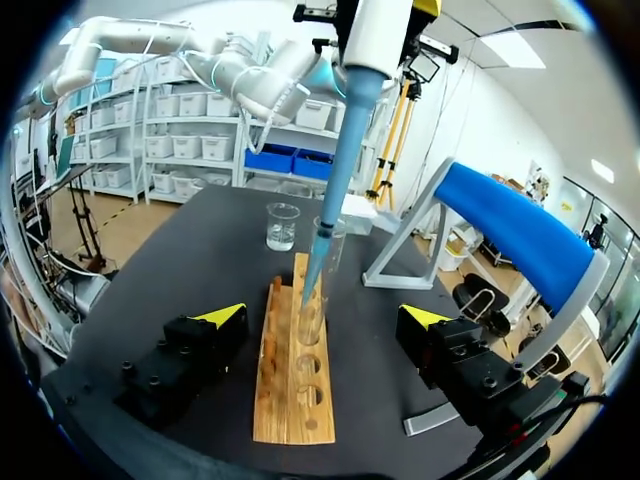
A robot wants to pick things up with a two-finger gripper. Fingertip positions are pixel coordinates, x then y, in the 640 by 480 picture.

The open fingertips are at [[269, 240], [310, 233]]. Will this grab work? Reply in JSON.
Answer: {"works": false, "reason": "slips"}

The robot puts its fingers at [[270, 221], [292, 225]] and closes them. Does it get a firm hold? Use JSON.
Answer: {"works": false, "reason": "too_narrow"}

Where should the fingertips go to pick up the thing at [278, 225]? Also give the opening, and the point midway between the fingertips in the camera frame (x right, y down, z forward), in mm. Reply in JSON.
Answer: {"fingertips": [[260, 220], [301, 226]], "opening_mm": 86, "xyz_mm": [-88, -21, 424]}

